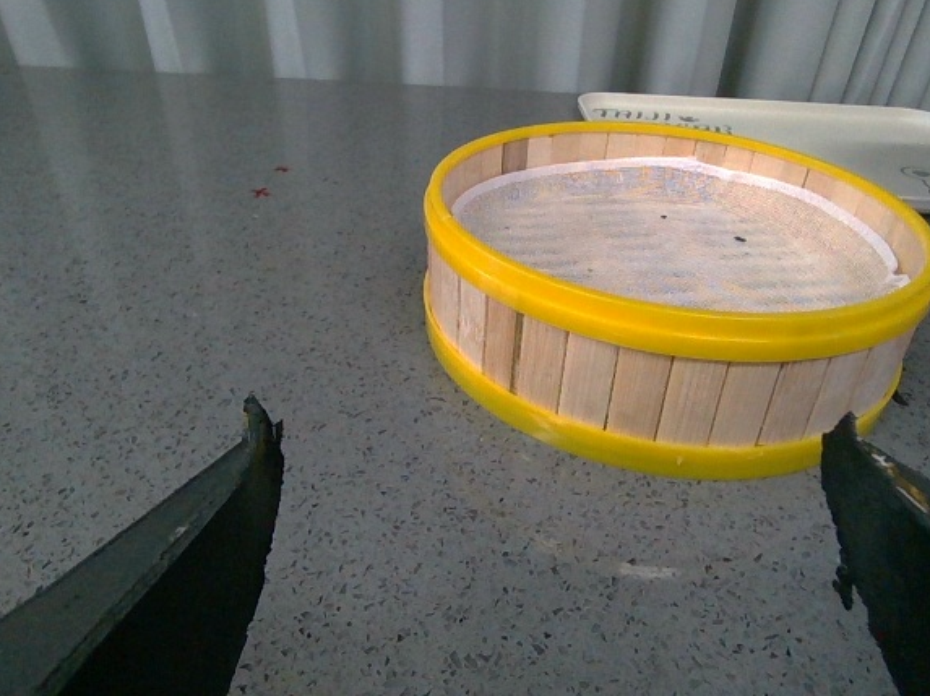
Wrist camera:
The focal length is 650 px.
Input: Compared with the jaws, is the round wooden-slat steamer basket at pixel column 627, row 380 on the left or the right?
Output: Right
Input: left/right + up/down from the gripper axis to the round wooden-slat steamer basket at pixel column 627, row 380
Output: Right by 38 mm / down by 57 mm
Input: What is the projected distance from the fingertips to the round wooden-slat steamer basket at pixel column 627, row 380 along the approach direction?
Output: 99 mm
